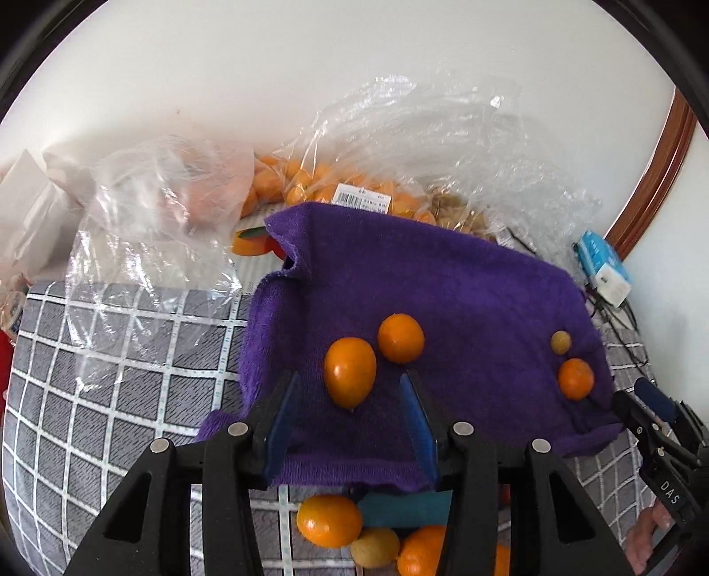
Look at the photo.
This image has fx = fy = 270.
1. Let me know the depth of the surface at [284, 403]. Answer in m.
The distance between the lens and the surface at [284, 403] is 0.088 metres.
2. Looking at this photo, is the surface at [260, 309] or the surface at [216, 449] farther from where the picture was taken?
Between the surface at [260, 309] and the surface at [216, 449], the object deeper in the scene is the surface at [260, 309].
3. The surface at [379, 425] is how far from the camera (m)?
The camera sees the surface at [379, 425] at a depth of 0.158 metres.
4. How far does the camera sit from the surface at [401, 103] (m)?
The depth at the surface at [401, 103] is 0.220 metres.
